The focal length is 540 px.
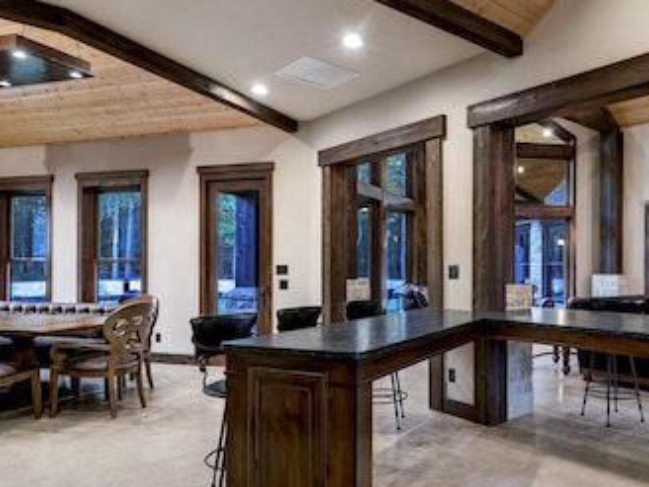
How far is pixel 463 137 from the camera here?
4153 mm

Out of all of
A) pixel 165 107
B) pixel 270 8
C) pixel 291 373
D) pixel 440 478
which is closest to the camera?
pixel 291 373

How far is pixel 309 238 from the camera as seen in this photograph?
628 cm

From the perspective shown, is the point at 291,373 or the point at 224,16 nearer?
the point at 291,373

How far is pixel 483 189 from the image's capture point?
3.94 meters

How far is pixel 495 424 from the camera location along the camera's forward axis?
381 cm

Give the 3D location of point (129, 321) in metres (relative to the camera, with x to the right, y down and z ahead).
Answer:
(-1.54, 0.66, 4.91)

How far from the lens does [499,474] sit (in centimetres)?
295

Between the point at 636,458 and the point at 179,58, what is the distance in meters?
4.80

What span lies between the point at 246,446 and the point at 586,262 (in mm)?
7173

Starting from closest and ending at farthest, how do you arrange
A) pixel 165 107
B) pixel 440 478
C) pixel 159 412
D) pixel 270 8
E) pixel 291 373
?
pixel 291 373 → pixel 440 478 → pixel 270 8 → pixel 159 412 → pixel 165 107

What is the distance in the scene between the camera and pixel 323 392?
220 centimetres

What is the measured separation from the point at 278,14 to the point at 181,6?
2.27 ft

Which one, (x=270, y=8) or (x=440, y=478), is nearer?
(x=440, y=478)

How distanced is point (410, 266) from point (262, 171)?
3.63m

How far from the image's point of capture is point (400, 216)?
29.9 feet

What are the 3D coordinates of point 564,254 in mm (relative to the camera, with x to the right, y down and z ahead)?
(3968, 175, 8239)

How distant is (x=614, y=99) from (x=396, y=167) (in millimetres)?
5949

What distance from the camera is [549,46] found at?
11.5 ft

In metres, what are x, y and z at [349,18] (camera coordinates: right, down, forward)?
(0.20, -1.54, 3.79)

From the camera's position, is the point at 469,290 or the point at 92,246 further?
the point at 92,246

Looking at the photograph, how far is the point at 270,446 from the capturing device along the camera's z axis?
235cm

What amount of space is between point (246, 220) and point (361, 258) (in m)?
1.67
